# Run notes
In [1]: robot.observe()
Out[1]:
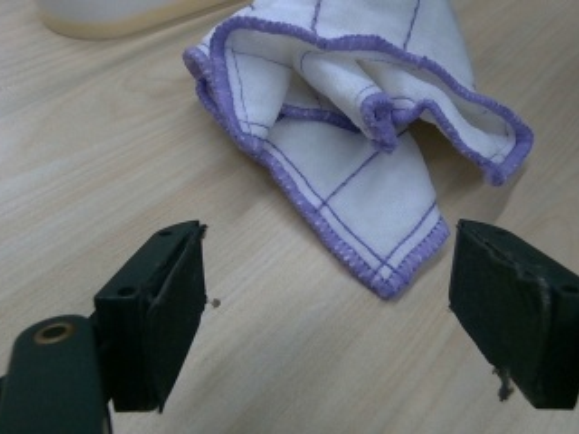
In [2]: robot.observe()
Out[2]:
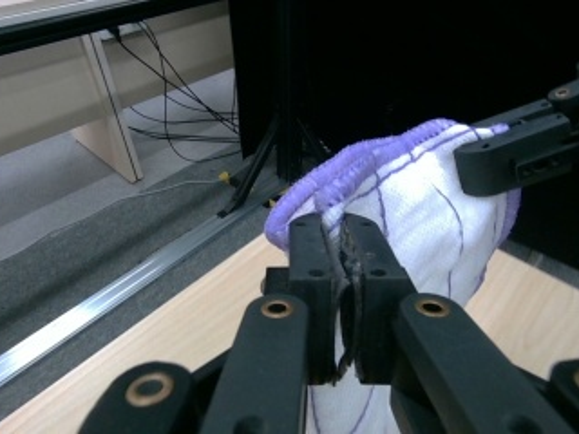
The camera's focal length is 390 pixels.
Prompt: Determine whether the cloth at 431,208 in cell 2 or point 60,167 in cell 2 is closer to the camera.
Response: cloth at 431,208 in cell 2

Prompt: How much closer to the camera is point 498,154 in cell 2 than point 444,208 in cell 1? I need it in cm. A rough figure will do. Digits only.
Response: 3

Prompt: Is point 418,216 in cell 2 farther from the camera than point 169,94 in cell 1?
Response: no

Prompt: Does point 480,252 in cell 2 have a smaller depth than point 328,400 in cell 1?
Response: no

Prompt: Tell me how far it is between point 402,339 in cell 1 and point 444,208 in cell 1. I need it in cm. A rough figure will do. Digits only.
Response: 7

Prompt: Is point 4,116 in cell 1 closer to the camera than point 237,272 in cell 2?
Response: yes

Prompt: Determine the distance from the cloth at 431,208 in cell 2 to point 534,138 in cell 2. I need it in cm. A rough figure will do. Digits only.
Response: 4

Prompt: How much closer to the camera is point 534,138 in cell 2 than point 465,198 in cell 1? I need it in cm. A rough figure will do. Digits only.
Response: 4

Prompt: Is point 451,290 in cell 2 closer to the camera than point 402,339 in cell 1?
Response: no

